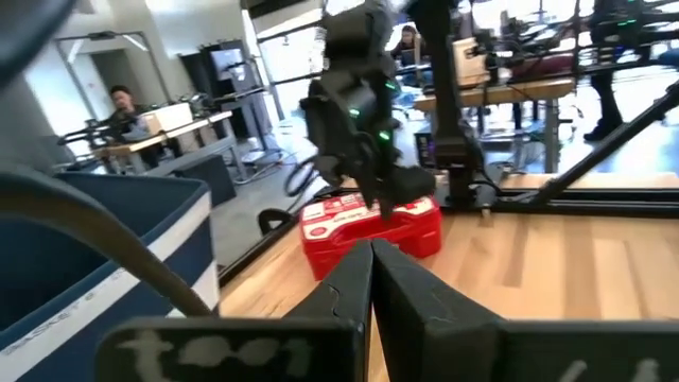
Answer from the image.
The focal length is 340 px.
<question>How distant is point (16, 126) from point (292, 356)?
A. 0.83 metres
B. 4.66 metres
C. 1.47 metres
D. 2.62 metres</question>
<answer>B.</answer>
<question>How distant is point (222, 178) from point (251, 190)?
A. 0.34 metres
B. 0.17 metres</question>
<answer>A.</answer>
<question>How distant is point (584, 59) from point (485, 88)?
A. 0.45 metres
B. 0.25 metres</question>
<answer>A.</answer>
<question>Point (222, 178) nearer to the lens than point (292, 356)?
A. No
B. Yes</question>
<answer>A.</answer>
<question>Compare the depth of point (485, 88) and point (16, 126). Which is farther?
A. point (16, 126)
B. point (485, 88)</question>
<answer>A.</answer>
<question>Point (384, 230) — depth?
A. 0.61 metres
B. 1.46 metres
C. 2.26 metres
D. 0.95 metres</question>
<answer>A.</answer>
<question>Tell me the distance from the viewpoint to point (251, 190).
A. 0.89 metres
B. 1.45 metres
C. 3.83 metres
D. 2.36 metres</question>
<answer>C.</answer>
